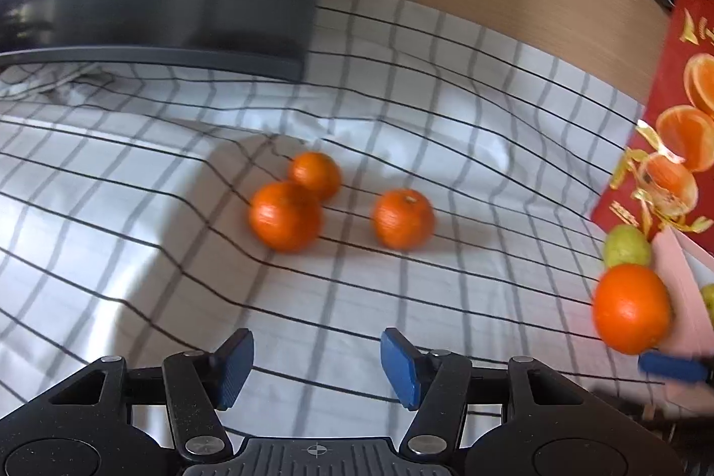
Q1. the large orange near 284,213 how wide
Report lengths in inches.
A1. Approx. 1.8 in

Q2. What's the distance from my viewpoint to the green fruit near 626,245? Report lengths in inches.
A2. Approx. 10.5 in

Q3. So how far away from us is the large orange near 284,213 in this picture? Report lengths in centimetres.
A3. Approx. 23.7 cm

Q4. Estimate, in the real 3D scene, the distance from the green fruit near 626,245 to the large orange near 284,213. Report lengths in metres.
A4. Approx. 0.317 m

